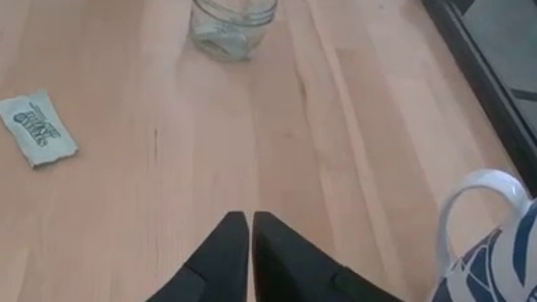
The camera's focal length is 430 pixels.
[request] is the light green Stevia packet @ (28, 114) thinner than 2 centimetres across
(A) Yes (B) No
[reply] B
[request] Which lies at a shorter distance from the camera: the light green Stevia packet @ (28, 114) or the smaller cup @ (235, 0)?
(A) the smaller cup (B) the light green Stevia packet
[reply] B
[request] Find the real distance, not the image one, between the light green Stevia packet @ (28, 114) and the smaller cup @ (235, 0).
(A) 19.0 centimetres (B) 13.0 centimetres
[reply] A
